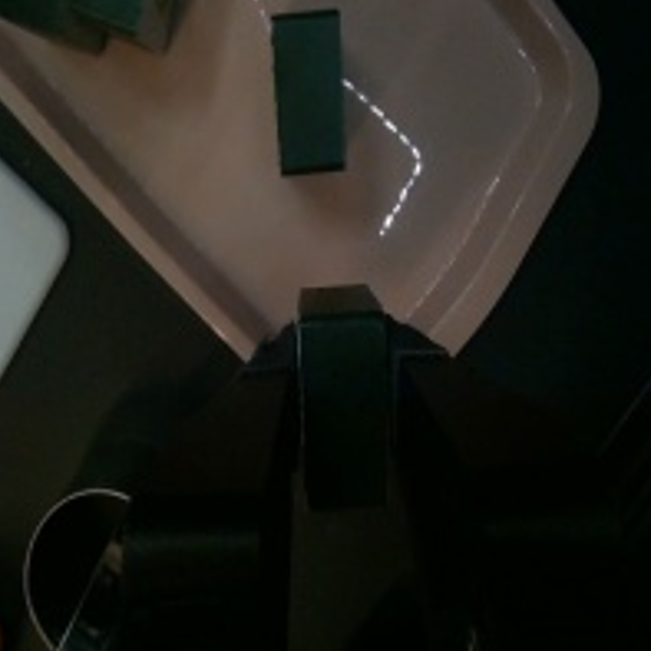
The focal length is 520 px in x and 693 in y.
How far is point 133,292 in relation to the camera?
19.8 centimetres

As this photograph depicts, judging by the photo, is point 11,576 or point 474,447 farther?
point 11,576

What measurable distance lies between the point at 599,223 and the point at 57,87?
212 millimetres

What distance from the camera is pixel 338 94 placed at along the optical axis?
0.154m

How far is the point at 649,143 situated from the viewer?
20.3 cm

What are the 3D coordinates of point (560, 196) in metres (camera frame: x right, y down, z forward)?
(0.093, -0.038, 0.204)

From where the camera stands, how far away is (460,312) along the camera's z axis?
7.87 inches

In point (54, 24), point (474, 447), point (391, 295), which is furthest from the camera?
point (391, 295)

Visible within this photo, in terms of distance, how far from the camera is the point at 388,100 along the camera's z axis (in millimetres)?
192

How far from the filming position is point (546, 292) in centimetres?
21.1

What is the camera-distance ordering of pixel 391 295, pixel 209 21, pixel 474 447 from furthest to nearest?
pixel 391 295, pixel 209 21, pixel 474 447

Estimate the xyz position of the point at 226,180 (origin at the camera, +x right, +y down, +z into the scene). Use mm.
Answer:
(-38, -41, 193)

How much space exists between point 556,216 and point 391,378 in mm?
121

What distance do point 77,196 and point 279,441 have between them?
136mm

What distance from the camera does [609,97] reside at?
0.199 m

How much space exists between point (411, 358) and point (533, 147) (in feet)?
0.376

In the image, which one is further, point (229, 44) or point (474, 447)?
point (229, 44)

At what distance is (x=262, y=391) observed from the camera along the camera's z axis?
4.09 inches

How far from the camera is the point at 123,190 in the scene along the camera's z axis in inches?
7.33

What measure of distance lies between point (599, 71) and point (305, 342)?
0.159 meters

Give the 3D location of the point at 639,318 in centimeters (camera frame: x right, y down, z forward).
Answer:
(13.0, -0.2, 21.6)

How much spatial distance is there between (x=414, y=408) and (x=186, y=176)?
0.123 m

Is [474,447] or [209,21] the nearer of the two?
[474,447]
